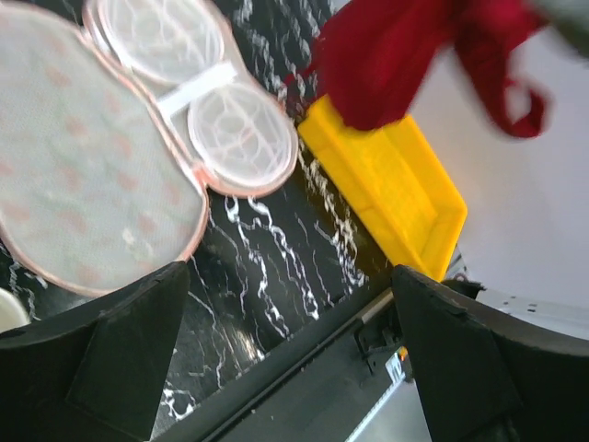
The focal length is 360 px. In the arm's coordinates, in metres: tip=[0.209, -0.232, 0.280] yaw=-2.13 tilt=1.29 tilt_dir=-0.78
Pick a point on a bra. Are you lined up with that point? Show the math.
Bra: pixel (396, 55)
Going straight down, the gripper lands at: (120, 316)
Error right in the picture ≈ 0.071 m
Error up in the picture ≈ 0.149 m
Picture right, in the arm's axes = (cos(yaw), sin(yaw)) = (cos(-2.13), sin(-2.13)) = (-0.531, -0.848)
Picture up, in the arm's axes = (-sin(yaw), cos(yaw)) = (0.848, -0.531)
Move = error right · picture right + error up · picture up = 0.071 · (-0.531, -0.848) + 0.149 · (0.848, -0.531) = (0.089, -0.139) m
Goal = tip + move = (0.209, -0.232) + (0.089, -0.139) = (0.298, -0.371) m
Length of the move = √(0.089² + (-0.139)²) = 0.165 m
Lined up (within 0.02 m)? 0.165 ≥ 0.02, so no
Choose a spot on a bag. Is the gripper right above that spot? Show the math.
Bag: pixel (92, 175)
Going straight down, the gripper lands at: (120, 316)
Error right in the picture ≈ -0.051 m
Error up in the picture ≈ 0.137 m
Picture right, in the arm's axes = (cos(yaw), sin(yaw)) = (cos(-2.13), sin(-2.13)) = (-0.531, -0.848)
Picture up, in the arm's axes = (-sin(yaw), cos(yaw)) = (0.848, -0.531)
Move = error right · picture right + error up · picture up = -0.051 · (-0.531, -0.848) + 0.137 · (0.848, -0.531) = (0.143, -0.029) m
Goal = tip + move = (0.209, -0.232) + (0.143, -0.029) = (0.352, -0.261) m
Length of the move = √(0.143² + (-0.029)²) = 0.146 m
Lined up (within 0.02 m)? 0.146 ≥ 0.02, so no
